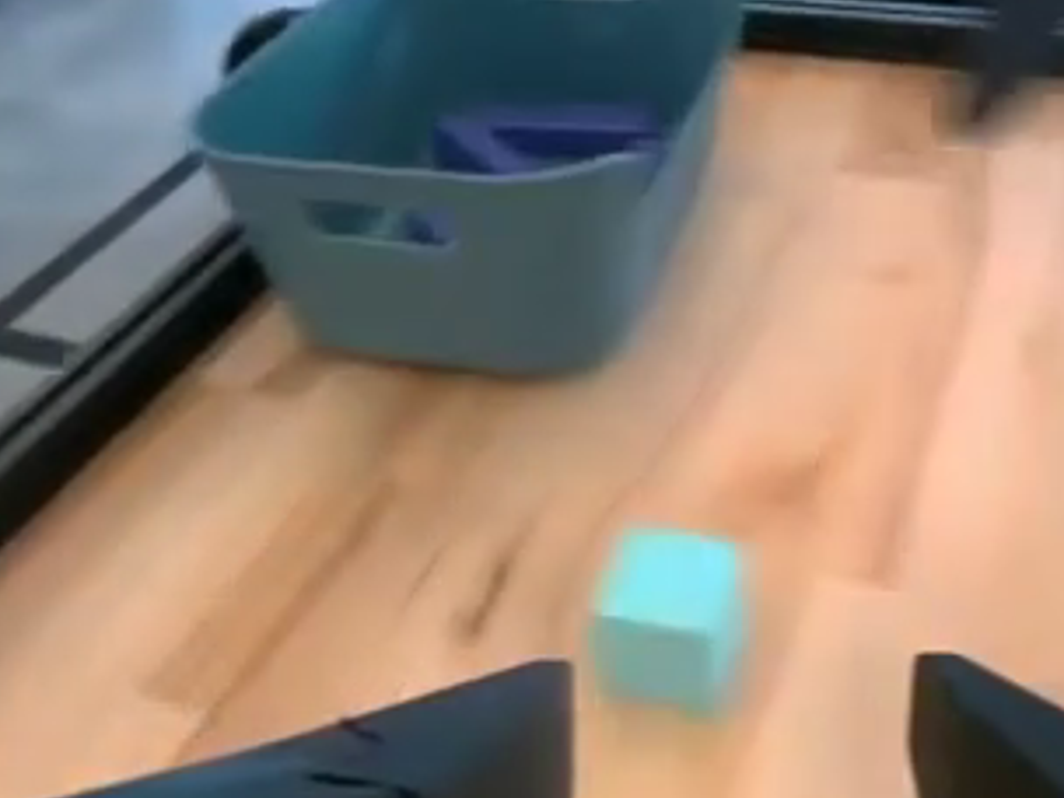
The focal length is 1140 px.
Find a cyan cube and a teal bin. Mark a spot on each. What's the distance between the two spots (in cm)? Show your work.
Cyan cube: pixel (673, 586), depth ~ 26.3 cm
Teal bin: pixel (456, 271), depth ~ 33.6 cm
Offset across the image ~ 10.8 cm
Depth offset = 33.6 - 26.3 = 7.3 cm
Straight-line distance = sqrt(offset across the image**2 + depth offset**2) = sqrt(10.8**2 + 7.3**2) = 13.0 cm
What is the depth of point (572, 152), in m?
0.465
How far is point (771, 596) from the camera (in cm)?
29.9
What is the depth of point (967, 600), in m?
0.294
